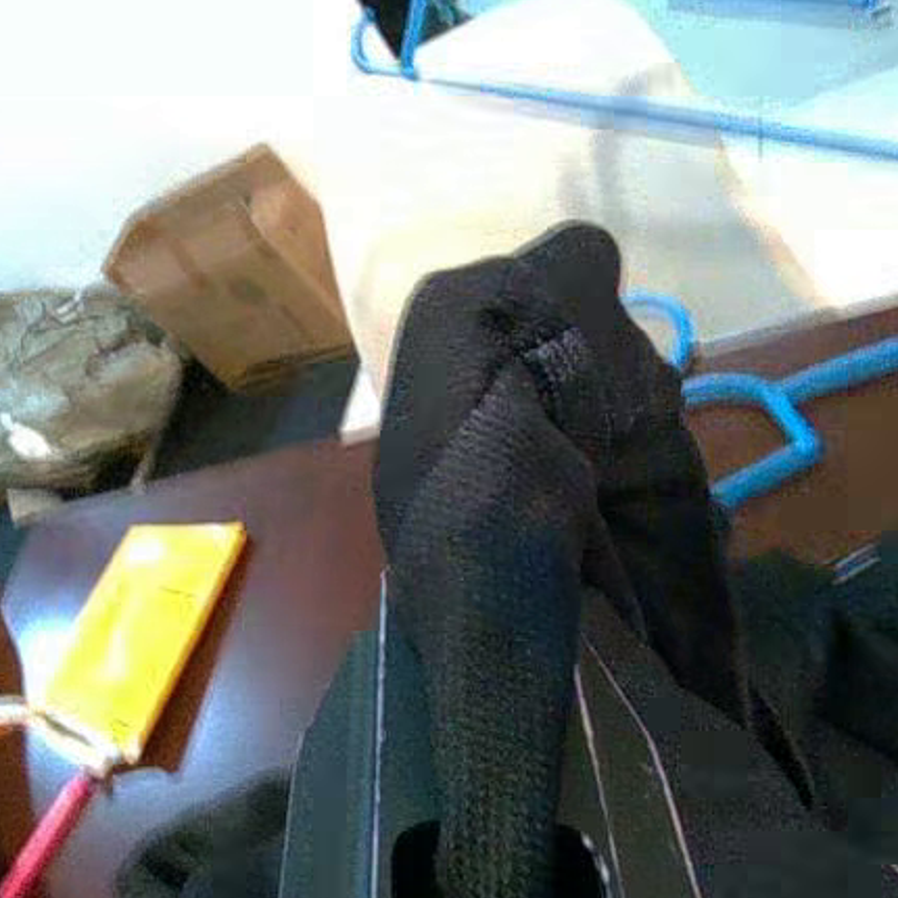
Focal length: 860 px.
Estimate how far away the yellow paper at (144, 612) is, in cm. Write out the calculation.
Real span: about 13.8 cm
Opposite edges: (83, 736), (188, 527)
Span in pixels = sqrt((188 - 83)^2 + (736 - 527)^2) = 234 px
Depth = focal length * real span / span in pixels = 860 * 13.8 / 234 = 50.7 cm
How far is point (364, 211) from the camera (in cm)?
62.0
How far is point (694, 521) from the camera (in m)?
0.122
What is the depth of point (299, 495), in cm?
50.3
